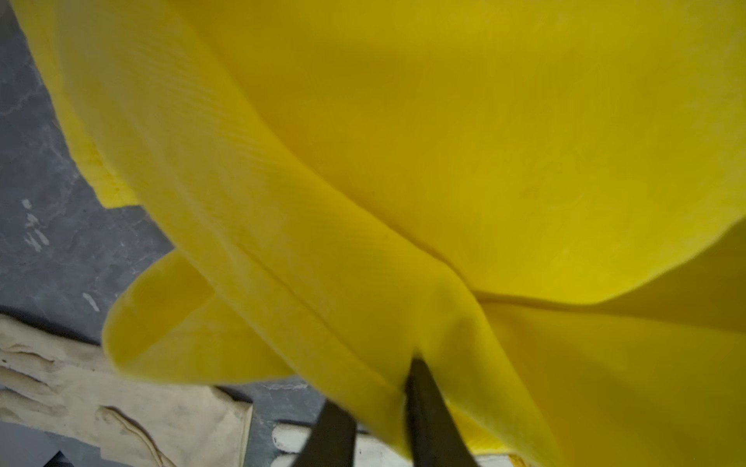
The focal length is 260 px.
Quick check: fingertips to the yellow cloth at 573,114, along the approach axis, how far?

Roughly 1.3 cm.

Which one, up or down in the camera frame, makes the tool point straight at the cream glove at 293,433?

Down.

Is the gripper going to be short of the cream glove at 293,433 even after moving 2.9 cm in the direction it points?

Yes.

what's the in-plane offset to the yellow cloth from the tool tip's line

Right 5.2 cm, up 8.2 cm.

